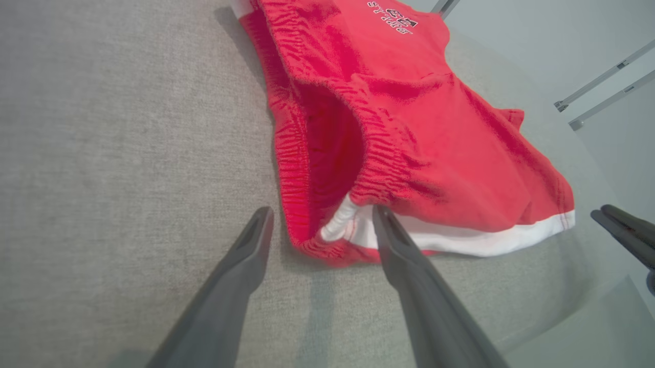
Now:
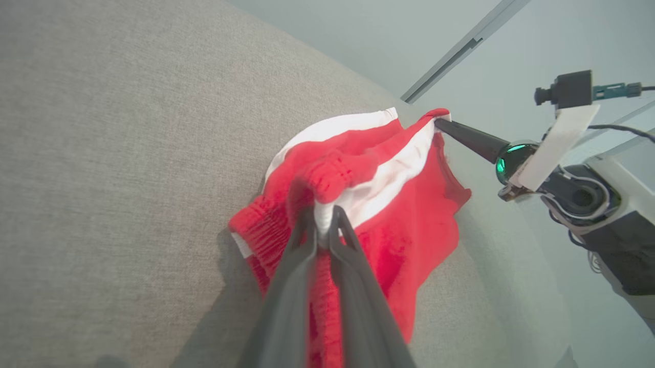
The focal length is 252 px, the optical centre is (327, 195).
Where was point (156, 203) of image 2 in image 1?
[156, 56]
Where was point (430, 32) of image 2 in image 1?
out of view
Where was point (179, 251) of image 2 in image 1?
[183, 98]
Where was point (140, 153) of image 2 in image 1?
[137, 17]
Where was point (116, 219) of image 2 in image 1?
[118, 65]
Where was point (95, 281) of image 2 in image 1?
[102, 113]
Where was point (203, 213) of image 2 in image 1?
[205, 69]
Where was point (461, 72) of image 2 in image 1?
out of view
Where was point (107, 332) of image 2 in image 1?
[117, 155]
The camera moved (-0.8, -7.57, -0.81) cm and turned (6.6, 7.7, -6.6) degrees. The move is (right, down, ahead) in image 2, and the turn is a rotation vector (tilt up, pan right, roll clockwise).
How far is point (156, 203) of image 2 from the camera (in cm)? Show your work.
Same point in image 1: (156, 56)
Lens distortion: small
Corrected for the turn = (156, 56) rotated by (-6.6, -7.7, 6.6) degrees = (131, 59)
Parallax in y = 59 − 203 = -144 px
Pixels from centre = 59 − 195 = -136 px
Depth = (focal length × move down − pixels from centre × move ahead) / parallax = (252 × (-7.57) − (-136) × (-0.81)) / (-144) = (-1907.64 − 110.16) / (-144) = -2017.8 / (-144) = 14.0 cm
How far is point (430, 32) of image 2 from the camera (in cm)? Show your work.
Same point in image 1: out of view, so can't triangulate
Depth by eye ≈ 66.3 cm
